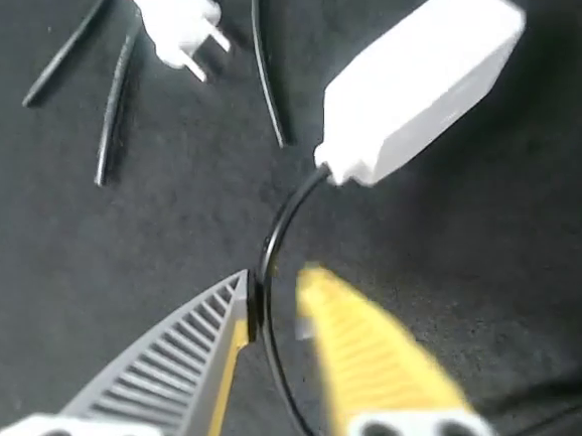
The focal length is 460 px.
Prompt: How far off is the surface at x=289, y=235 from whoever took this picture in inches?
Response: 6.2

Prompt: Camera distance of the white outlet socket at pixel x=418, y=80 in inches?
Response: 3.9

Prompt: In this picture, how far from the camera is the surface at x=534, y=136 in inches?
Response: 5.2

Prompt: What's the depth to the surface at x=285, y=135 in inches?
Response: 6.1

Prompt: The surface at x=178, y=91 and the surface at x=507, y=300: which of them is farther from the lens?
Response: surface at x=178, y=91

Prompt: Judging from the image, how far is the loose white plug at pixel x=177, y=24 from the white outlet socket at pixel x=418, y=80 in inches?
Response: 3.4

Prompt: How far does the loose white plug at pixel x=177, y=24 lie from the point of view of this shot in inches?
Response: 5.9

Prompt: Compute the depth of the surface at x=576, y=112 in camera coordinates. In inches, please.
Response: 5.1

